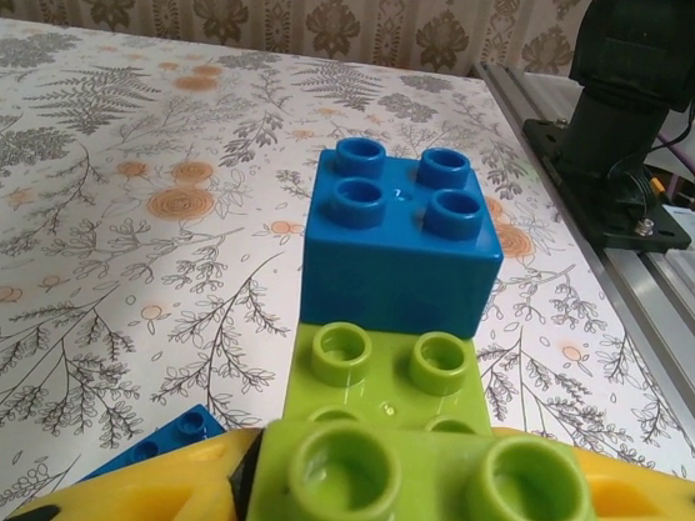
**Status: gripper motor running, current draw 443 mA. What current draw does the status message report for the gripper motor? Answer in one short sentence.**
The gripper motor is drawing 443 mA.

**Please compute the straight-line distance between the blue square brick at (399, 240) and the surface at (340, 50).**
Approximately 24.5in.

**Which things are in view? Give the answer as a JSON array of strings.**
["green toy bricks", "blue toy bricks", "yellow gripper fingers", "floral-patterned table surface", "black mount", "metal rail", "patterned wallpaper"]

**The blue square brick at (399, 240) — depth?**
Approximately 3.0in.

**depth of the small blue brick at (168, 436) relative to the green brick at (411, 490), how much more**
Approximately 4.1in.

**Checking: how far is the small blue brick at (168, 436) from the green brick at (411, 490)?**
Approximately 5.0in.

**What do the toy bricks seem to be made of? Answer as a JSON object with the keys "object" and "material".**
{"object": "toy bricks", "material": "plastic"}

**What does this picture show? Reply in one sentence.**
Yellow gripper fingers hold a green toy brick above a table with a floral-patterned covering, where more green and blue bricks are sitting.

